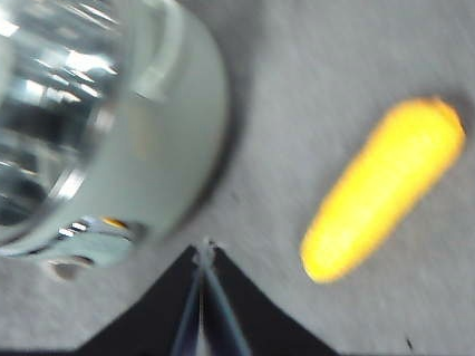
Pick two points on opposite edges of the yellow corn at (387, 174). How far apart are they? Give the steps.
True size: about 13.7 cm
Opposite edges: (304, 267), (449, 105)
Size in the image = sqrt((449 - 304)^2 + (267 - 105)^2) = 217 px
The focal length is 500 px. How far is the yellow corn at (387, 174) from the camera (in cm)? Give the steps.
Distance from the camera = focal length * true size / size in the image = 500 * 13.7 / 217 = 31.6 cm
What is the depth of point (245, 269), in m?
0.392
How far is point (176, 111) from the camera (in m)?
0.362
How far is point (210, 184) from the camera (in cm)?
43.0
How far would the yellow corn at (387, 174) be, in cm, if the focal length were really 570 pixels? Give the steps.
Distance from the camera = focal length * true size / size in the image = 570 * 13.7 / 217 = 36.0 cm
